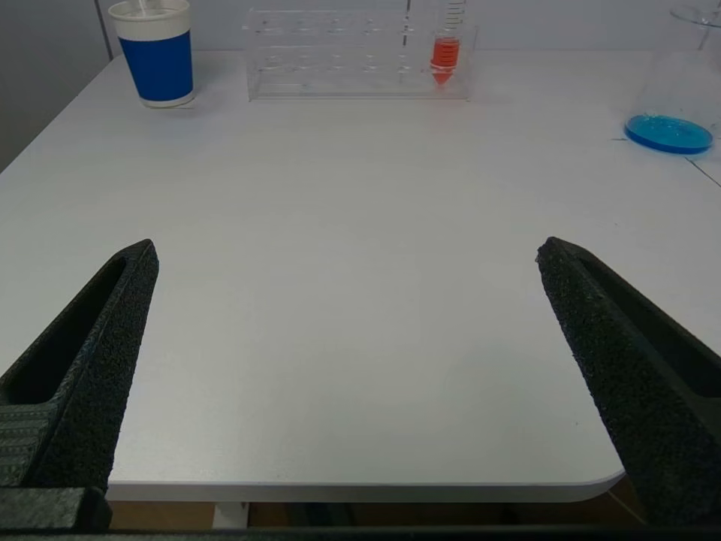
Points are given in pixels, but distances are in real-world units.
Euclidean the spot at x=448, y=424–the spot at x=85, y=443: 7.3 in.
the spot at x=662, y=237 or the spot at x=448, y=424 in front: The spot at x=448, y=424.
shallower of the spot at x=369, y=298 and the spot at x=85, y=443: The spot at x=85, y=443.
